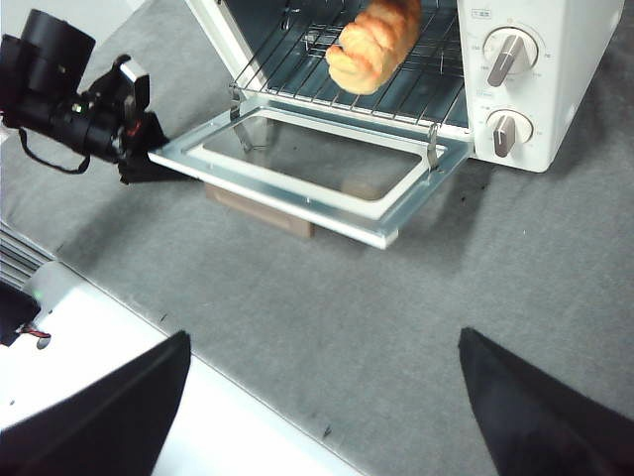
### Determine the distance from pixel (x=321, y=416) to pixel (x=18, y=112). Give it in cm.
40.2

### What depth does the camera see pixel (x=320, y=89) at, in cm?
52.8

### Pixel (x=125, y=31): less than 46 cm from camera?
No

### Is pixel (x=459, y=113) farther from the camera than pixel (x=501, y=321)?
Yes

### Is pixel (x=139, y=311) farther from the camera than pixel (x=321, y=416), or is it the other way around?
pixel (x=139, y=311)

